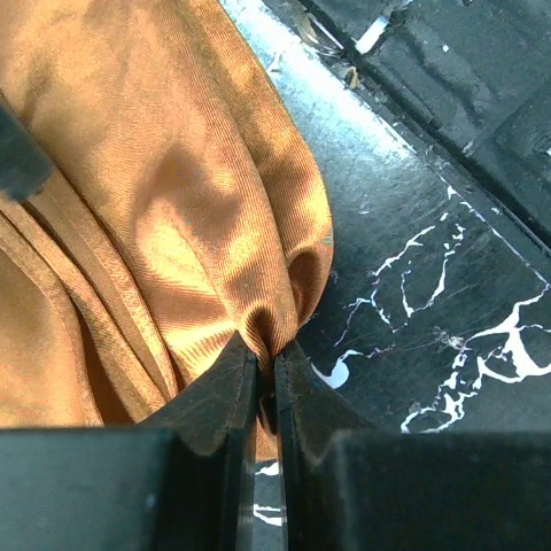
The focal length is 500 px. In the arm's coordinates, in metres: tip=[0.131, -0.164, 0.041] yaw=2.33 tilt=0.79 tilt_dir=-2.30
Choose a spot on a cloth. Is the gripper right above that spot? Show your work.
Cloth: pixel (85, 297)
Spot straight below the gripper: (273, 325)
Gap right in the image ≈ -0.065 m
Gap up in the image ≈ 0.008 m
Image right, in the arm's axes = (cos(yaw), sin(yaw)) = (cos(2.33), sin(2.33)) = (-0.688, 0.725)
Image up, in the arm's axes = (-sin(yaw), cos(yaw)) = (-0.725, -0.688)
Move = gap right × image right + gap up × image up = -0.065 × (-0.688, 0.725) + 0.008 × (-0.725, -0.688) = (0.039, -0.053) m
Goal = tip + move = (0.131, -0.164) + (0.039, -0.053) = (0.170, -0.217) m
Distance to move = √(0.039² + (-0.053)²) = 0.066 m
Lined up (within 0.02 m)? 0.066 ≥ 0.02, so no
